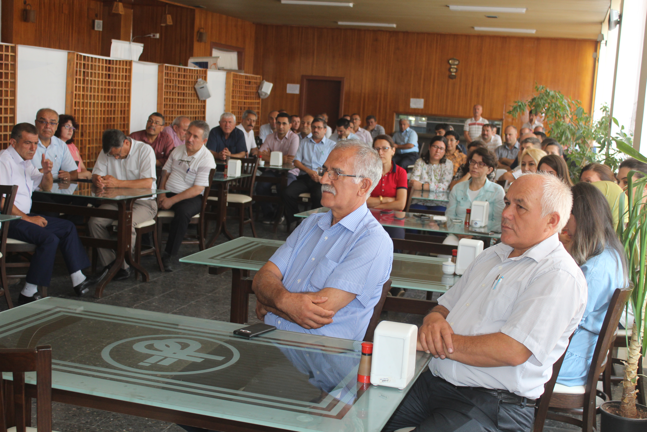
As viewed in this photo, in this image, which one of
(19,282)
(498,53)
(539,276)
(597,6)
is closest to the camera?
(539,276)

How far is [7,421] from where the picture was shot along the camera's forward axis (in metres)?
1.63

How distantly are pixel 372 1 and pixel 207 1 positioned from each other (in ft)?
9.93

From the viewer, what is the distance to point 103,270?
16.0 ft

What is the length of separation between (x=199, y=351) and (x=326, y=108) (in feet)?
40.4

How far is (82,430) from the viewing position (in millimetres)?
2455

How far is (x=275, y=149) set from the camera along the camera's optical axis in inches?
328

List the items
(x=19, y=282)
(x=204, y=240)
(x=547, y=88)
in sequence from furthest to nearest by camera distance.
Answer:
1. (x=547, y=88)
2. (x=204, y=240)
3. (x=19, y=282)

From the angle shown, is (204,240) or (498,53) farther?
(498,53)

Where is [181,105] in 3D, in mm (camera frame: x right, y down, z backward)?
(-2254, -1755, -9023)

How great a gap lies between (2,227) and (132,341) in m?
2.46

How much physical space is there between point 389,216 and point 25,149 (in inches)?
111

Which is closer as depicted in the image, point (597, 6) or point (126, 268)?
point (126, 268)

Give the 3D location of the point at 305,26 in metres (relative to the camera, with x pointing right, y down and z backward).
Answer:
(-0.42, -4.44, -13.30)

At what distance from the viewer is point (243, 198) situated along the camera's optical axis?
6488mm

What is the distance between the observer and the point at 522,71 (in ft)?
41.5

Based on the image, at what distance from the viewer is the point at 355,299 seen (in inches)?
82.8

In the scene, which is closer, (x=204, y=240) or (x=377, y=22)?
(x=204, y=240)

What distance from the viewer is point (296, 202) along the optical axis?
7.29 meters

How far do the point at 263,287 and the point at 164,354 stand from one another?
2.18ft

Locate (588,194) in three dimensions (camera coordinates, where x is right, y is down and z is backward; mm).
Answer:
(1090, -87, -2332)

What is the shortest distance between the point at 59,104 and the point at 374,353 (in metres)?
6.11

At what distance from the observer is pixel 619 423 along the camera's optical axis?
2.39 meters
